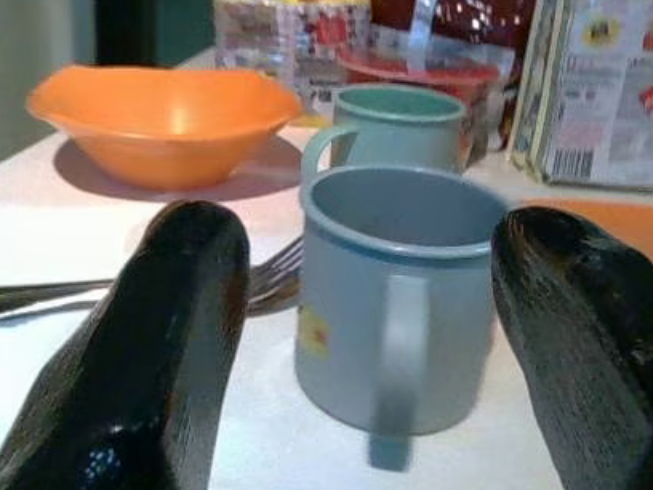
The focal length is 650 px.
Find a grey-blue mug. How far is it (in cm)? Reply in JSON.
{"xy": [397, 290], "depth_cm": 20.6}
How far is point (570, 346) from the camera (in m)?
0.075
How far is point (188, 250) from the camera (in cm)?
8.3
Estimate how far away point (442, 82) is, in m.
0.449
